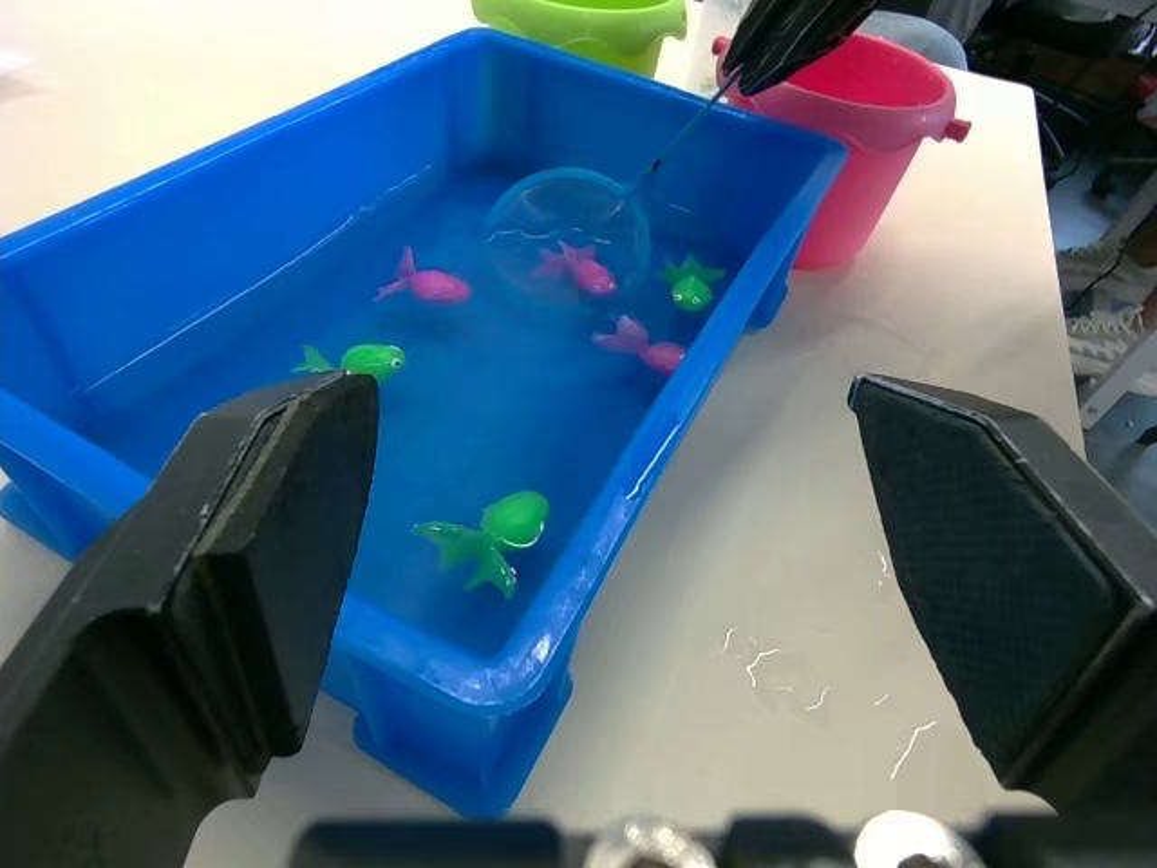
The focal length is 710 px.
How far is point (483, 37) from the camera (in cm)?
34.3
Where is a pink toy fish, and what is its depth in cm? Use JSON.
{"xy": [628, 339], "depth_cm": 29.8}
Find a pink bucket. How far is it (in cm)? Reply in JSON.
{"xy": [913, 109], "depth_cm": 30.9}
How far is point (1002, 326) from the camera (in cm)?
37.7
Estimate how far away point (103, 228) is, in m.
0.213
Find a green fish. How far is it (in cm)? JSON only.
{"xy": [512, 519], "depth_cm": 22.1}
